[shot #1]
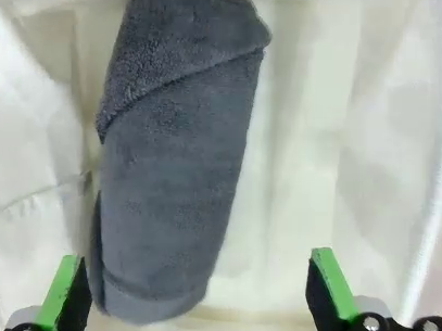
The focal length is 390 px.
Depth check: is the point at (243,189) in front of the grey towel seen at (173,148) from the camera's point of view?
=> No.
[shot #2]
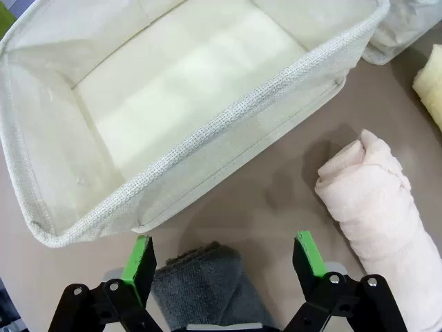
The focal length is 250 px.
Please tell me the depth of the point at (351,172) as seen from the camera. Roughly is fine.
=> The depth is 0.17 m.
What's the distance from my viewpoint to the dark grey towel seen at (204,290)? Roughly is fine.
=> It's 0.17 m away.
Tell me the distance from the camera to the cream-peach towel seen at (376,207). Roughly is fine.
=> Around 0.17 m.
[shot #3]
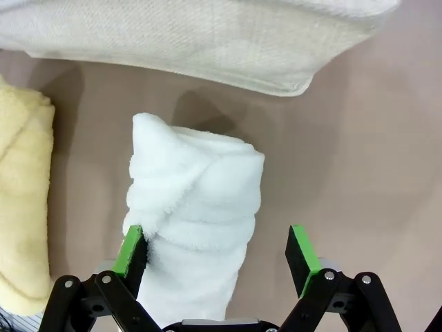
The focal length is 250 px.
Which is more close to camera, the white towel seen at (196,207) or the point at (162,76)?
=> That would be the white towel seen at (196,207).
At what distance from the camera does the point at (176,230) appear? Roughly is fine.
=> Roughly 0.12 m from the viewpoint.
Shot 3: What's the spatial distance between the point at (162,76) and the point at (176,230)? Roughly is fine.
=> Straight line: 0.12 m.
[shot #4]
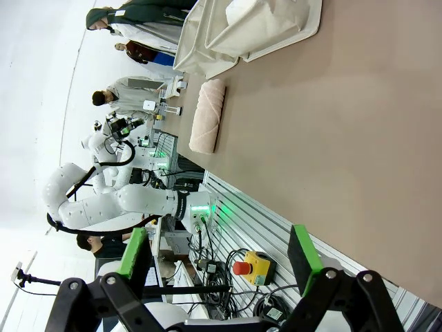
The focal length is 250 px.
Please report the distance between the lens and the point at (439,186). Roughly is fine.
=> 0.18 m, roughly.
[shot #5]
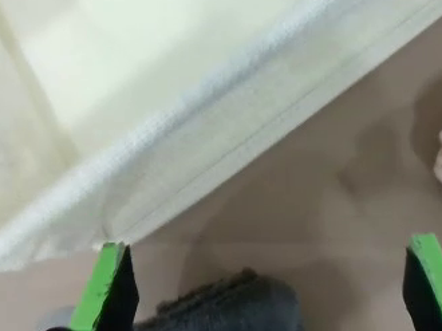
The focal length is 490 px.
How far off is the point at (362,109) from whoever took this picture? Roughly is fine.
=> The point at (362,109) sits about 0.24 m away.
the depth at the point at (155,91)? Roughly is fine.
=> 0.26 m from the camera.
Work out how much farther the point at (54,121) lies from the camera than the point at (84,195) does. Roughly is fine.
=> Looks like 0.14 m.
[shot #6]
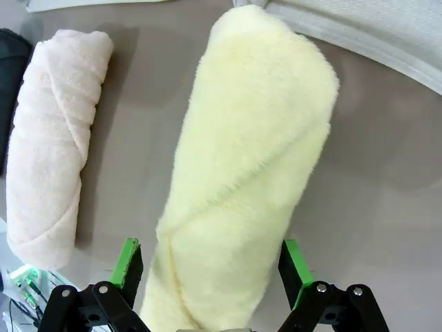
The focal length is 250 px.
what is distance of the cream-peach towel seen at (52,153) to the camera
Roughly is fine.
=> The camera is 0.16 m from the cream-peach towel seen at (52,153).
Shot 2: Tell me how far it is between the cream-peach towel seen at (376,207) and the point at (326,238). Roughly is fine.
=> Roughly 0.07 m.
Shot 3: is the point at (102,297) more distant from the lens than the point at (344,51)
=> No.
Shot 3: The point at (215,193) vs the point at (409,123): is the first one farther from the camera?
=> No.
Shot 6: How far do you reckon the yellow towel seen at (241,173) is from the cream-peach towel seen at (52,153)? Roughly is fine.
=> Roughly 0.15 m.
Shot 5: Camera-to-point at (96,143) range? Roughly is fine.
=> I'd estimate 0.27 m.
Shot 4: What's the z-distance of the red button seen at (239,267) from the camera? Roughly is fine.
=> It's roughly 0.62 m from the lens.
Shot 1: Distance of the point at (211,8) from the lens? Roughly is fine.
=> 0.17 m from the camera.
